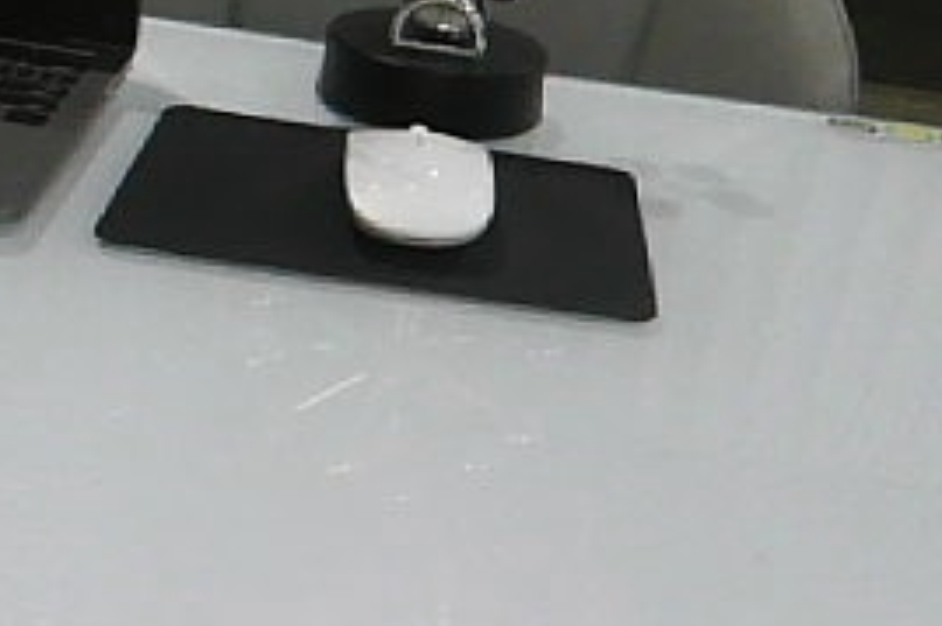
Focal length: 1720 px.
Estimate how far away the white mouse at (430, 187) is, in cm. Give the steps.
Physical size ≈ 5.7 cm
Edges: (344, 187), (492, 187)
Size in pixels = 492 - 344 = 148 px
Distance = focal length * physical size / size in pixels = 1720 * 5.7 / 148 = 66.2 cm
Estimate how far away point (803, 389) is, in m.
0.589
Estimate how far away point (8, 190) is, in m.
0.636
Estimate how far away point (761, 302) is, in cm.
65.3
